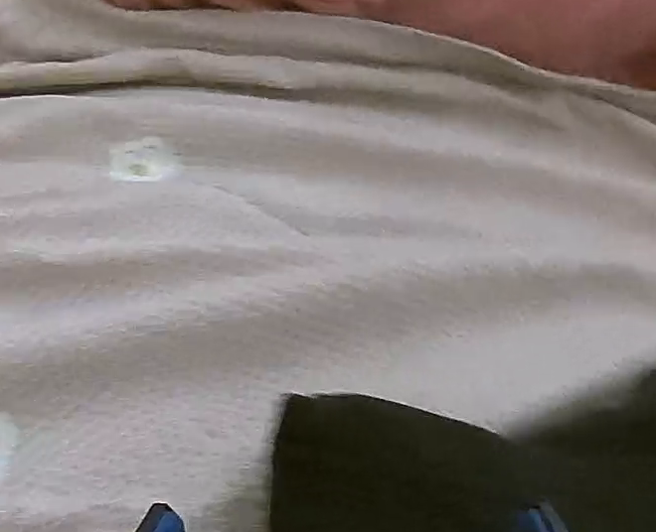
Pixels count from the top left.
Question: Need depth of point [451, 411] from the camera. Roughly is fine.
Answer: ~8 inches

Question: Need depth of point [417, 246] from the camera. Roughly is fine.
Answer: ~10 inches

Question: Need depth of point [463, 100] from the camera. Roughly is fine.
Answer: ~14 inches

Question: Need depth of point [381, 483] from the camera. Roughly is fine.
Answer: ~6 inches

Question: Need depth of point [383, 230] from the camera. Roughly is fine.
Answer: ~10 inches

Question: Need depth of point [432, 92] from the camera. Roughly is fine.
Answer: ~14 inches

